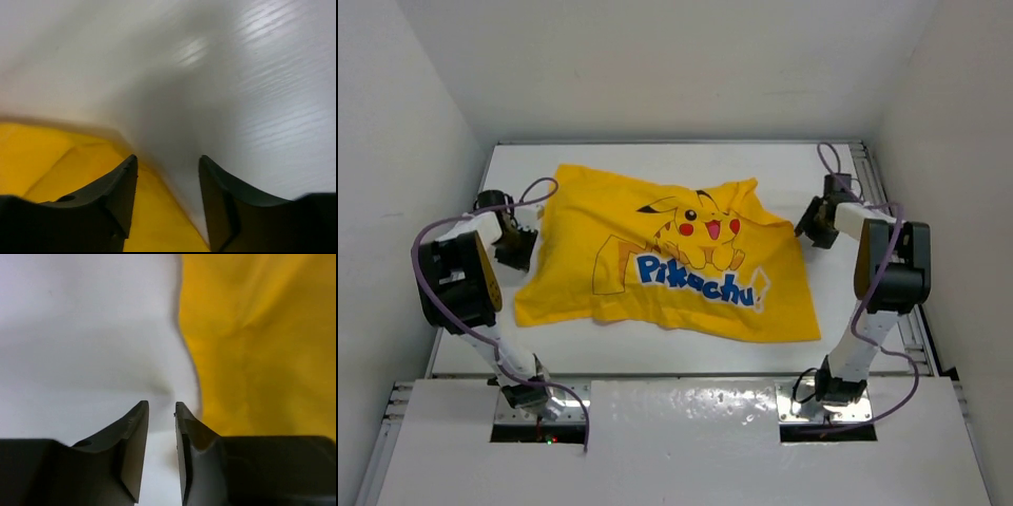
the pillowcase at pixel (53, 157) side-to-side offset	4 inches to the left
